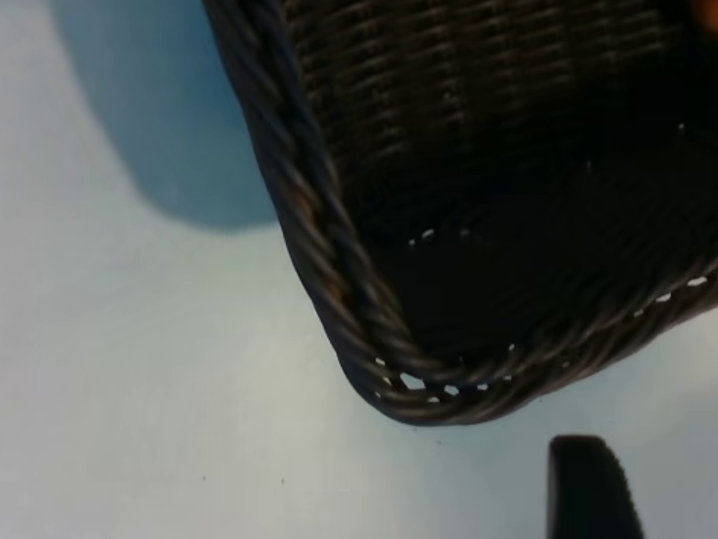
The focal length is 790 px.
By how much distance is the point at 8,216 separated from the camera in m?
0.238

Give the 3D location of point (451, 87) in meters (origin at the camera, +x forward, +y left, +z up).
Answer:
(0.258, -0.031, 0.060)

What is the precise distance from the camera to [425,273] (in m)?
0.239

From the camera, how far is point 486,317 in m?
0.210

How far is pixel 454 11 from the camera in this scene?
0.252 metres

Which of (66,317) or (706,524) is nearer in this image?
(66,317)

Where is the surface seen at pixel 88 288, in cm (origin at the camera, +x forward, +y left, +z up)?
(25.2, 8.4, -0.6)

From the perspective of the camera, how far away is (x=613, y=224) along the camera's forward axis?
0.237m

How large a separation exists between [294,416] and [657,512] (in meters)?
0.173

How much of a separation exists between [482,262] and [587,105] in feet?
0.260

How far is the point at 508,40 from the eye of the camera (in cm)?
26.0

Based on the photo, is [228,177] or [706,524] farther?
[706,524]

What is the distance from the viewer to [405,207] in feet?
0.858

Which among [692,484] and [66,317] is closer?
[66,317]

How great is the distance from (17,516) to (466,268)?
0.534 ft

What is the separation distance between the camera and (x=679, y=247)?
8.58 inches

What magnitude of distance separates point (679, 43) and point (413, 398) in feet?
0.587

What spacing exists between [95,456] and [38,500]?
0.83 inches

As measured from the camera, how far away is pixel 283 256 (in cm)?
27.2

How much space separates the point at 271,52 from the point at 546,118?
14.2 cm

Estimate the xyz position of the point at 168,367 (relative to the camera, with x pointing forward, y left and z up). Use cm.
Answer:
(26.8, 6.3, -3.2)
